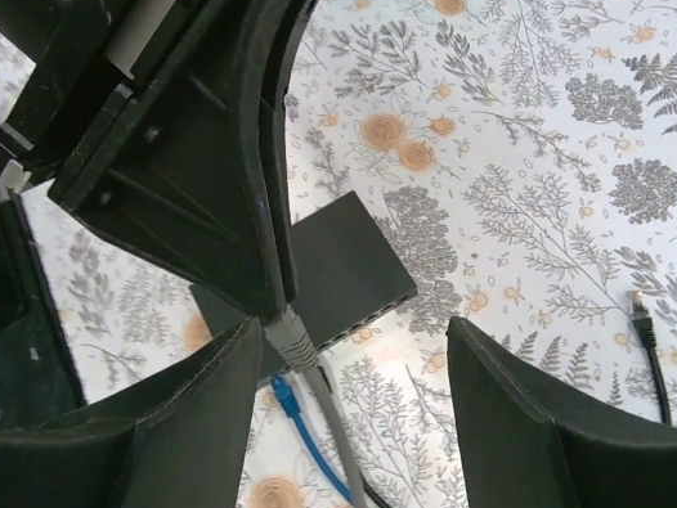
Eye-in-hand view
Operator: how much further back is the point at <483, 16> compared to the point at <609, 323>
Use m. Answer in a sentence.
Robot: The front-to-back separation from the point at <609, 323> back to the point at <483, 16> is 0.116 m.
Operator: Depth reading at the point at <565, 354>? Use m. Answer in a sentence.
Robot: The distance from the camera to the point at <565, 354> is 0.376 m.
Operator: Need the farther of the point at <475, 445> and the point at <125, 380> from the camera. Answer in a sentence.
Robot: Of the point at <475, 445> and the point at <125, 380>, the more remote from the camera is the point at <125, 380>.
